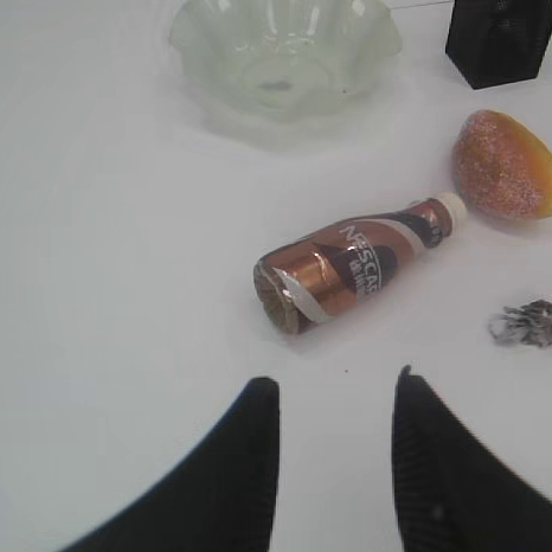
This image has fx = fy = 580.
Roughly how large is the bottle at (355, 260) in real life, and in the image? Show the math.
Real span ~ 17.0 cm
Opposite edges: (263, 303), (466, 209)
Span in pixels = sqrt((466 - 263)**2 + (303 - 209)**2) = 224 px
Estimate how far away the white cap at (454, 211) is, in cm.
44.7
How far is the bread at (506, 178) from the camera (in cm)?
43.8
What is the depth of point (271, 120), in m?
0.56
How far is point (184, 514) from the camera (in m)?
0.07
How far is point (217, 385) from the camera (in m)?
0.39
